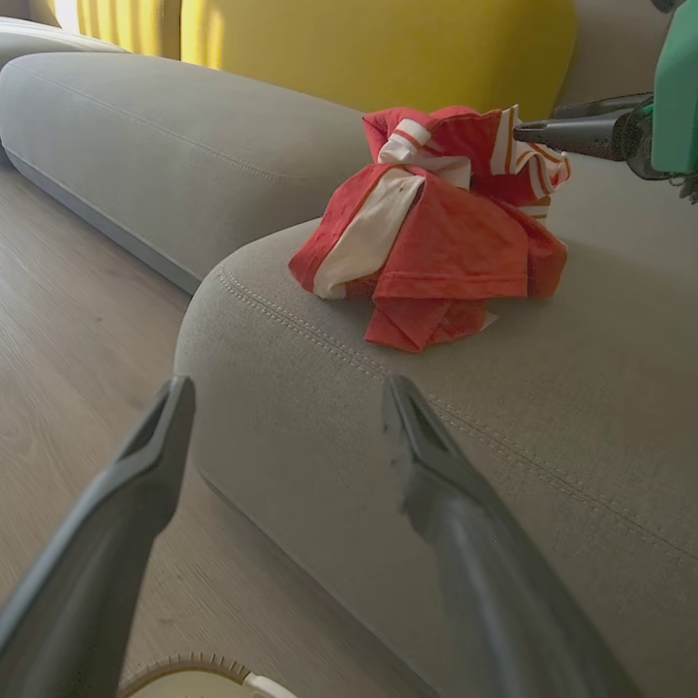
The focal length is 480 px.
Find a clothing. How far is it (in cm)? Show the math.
Pixel: (440, 223)
Opposite edges: (386, 345), (507, 108)
Apparent span = √((507 - 386)² + (345 - 108)²) = 266 px
Real span ≈ 18.8 cm
Distance from the camera = focal length · real span / apparent span = 480 · 18.8 / 266 = 33.9 cm
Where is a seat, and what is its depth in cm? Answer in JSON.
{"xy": [605, 388], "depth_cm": 33.8}
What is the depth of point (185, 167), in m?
0.808
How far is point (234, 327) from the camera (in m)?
0.428
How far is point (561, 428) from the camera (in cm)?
31.5
